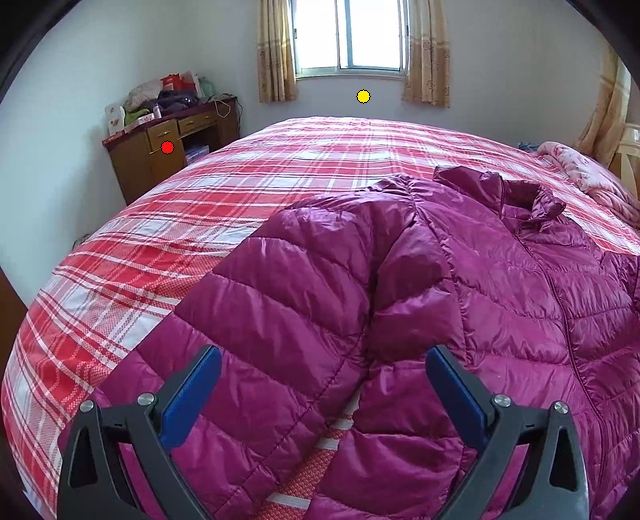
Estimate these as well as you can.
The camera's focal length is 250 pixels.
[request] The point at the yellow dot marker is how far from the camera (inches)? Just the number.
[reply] 62.6
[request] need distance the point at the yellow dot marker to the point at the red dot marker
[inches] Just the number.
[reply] 60.1
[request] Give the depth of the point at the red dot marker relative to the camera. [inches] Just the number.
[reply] 49.0
